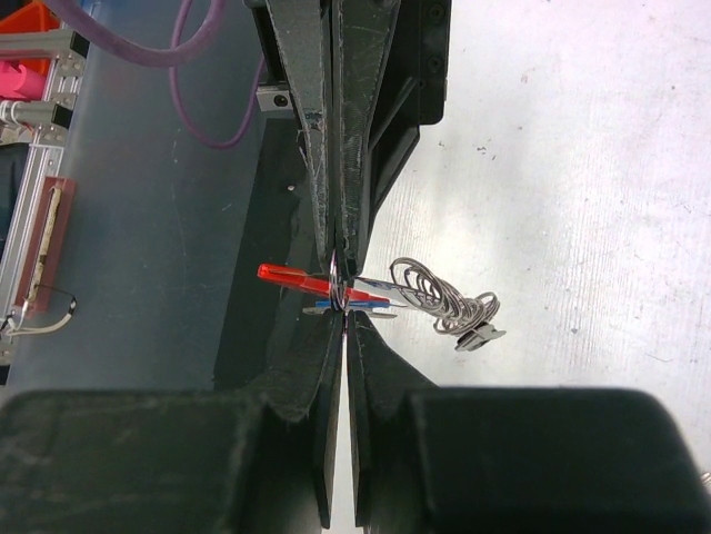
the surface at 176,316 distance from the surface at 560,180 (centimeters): 47.9
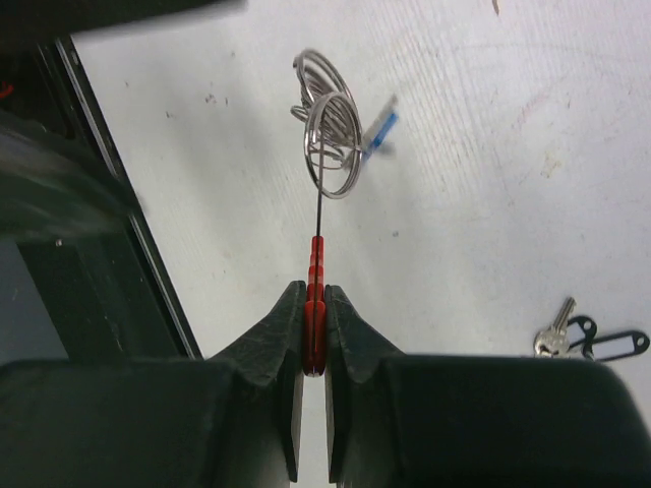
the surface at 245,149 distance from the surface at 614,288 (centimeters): 32.2
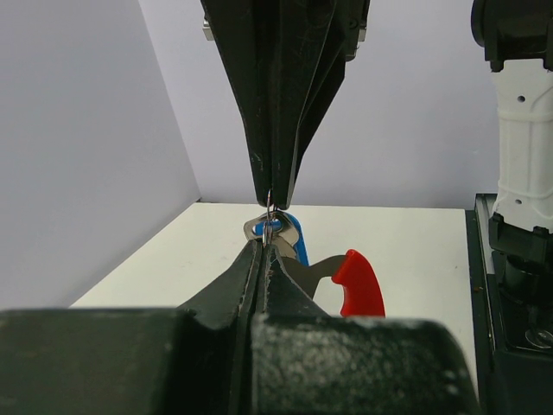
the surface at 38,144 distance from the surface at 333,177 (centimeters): 62.5
